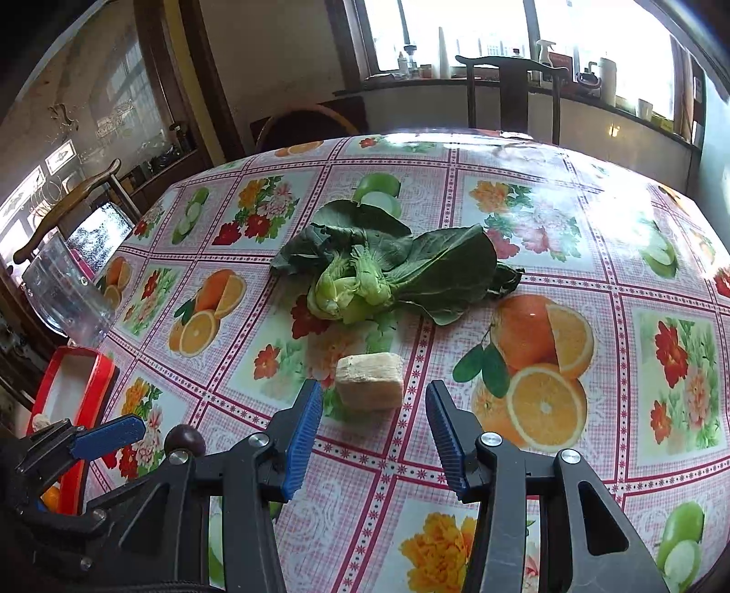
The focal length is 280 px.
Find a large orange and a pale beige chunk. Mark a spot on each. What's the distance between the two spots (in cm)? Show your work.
Large orange: pixel (546, 404), depth ≈ 11.7 cm
Pale beige chunk: pixel (368, 382), depth ≈ 11.9 cm
Offset across the image ≈ 9.1 cm
Depth offset = 11.9 − 11.7 = 0.2 cm
Straight-line distance = √(offset across the image² + depth offset²) = √(9.1² + 0.2²) = 9.1 cm
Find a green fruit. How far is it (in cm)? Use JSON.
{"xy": [373, 182], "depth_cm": 23.8}
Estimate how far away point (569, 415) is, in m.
0.109
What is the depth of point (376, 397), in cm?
12.3
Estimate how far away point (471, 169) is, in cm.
22.0
